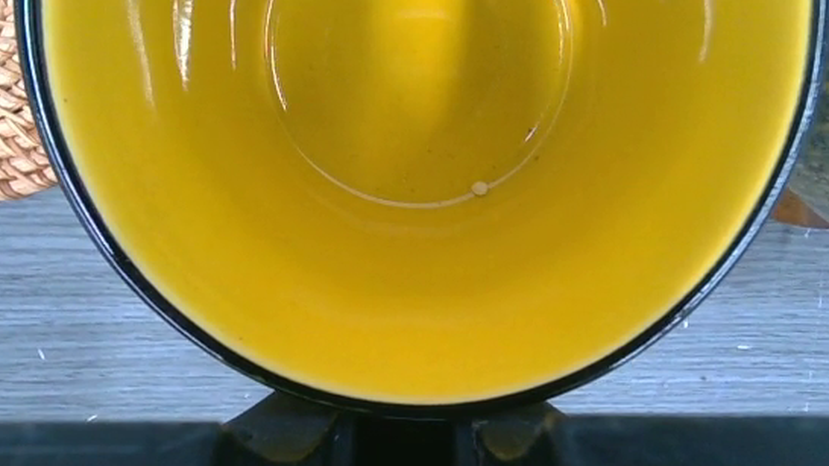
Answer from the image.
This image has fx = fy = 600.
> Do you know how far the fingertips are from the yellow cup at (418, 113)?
around 0.053m
